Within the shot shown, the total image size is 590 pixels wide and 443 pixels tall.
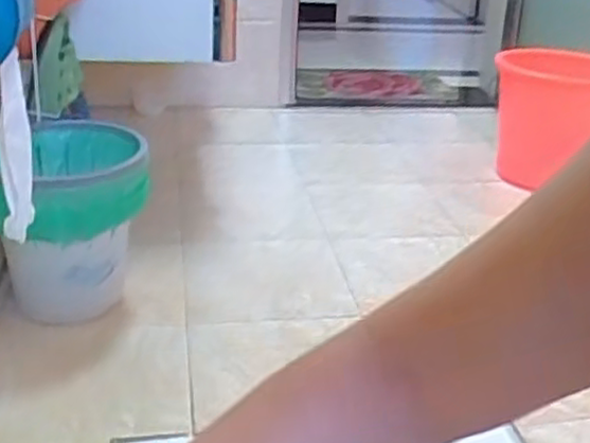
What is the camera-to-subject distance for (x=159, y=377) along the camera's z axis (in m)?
1.12

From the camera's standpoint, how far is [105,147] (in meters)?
1.29

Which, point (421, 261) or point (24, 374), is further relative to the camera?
point (421, 261)

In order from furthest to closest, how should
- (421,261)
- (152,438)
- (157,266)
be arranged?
(421,261)
(157,266)
(152,438)

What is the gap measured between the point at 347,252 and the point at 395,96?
108.3cm

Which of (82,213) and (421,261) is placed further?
(421,261)

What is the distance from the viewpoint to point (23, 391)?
3.724 ft

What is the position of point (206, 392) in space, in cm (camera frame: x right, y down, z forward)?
(-13.0, 25.1, 116.4)

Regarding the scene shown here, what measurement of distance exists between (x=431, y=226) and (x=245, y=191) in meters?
0.42

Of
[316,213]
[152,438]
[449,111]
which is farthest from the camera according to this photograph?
[449,111]

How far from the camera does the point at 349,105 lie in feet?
7.72

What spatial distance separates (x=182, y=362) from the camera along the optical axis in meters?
1.14

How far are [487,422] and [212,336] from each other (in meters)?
0.94

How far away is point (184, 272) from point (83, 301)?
193mm

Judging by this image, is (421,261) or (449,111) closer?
(421,261)

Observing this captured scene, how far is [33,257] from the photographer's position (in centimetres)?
116.6

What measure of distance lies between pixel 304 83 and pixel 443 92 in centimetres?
47.2

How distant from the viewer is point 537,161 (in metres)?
1.88

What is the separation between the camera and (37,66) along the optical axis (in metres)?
1.27

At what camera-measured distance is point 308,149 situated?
6.587 feet

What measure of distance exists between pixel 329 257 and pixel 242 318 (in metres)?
0.29

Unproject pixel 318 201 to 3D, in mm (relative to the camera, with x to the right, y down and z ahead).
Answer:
(53, -45, 1756)

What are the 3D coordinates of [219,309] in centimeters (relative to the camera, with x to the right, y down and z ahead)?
(-12.5, 14.7, 131.2)
